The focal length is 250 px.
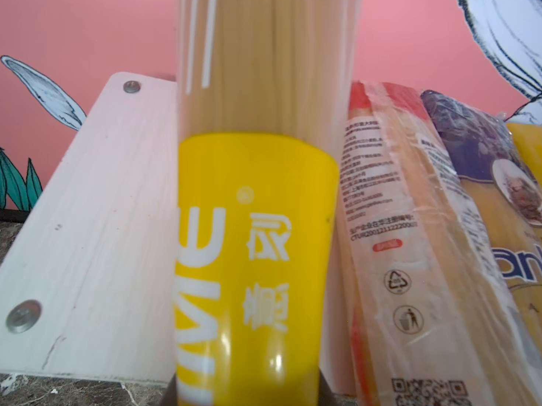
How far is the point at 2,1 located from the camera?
0.227 metres

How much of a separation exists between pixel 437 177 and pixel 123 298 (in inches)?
6.99

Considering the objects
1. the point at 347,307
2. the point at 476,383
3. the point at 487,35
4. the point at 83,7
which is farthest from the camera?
the point at 487,35

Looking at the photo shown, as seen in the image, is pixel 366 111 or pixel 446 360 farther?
pixel 366 111

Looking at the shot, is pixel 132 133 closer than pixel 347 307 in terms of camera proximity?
No

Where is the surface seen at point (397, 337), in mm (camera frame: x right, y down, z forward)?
(51, 52, 106)

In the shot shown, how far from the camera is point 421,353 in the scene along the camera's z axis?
100 millimetres

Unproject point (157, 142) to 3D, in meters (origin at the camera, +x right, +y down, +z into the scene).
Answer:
(-0.079, -0.039, 0.166)

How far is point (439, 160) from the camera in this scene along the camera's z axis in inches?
6.60

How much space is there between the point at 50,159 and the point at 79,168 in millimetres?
343

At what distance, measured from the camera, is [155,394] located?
0.356m

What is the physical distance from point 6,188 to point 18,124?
6.96 inches

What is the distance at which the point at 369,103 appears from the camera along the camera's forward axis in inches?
7.71

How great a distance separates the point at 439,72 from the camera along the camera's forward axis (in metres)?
0.335

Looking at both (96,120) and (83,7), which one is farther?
(83,7)

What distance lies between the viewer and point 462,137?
206 mm

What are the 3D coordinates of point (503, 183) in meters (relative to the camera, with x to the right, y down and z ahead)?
(0.153, -0.012, 0.184)

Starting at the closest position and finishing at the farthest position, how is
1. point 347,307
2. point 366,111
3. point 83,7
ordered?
1. point 347,307
2. point 366,111
3. point 83,7

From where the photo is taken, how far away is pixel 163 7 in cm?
25.1

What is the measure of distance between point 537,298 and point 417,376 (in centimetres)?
8.9

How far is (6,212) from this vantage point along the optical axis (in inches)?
17.41

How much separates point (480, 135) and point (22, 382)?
61.3 centimetres

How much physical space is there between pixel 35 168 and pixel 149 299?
0.448m
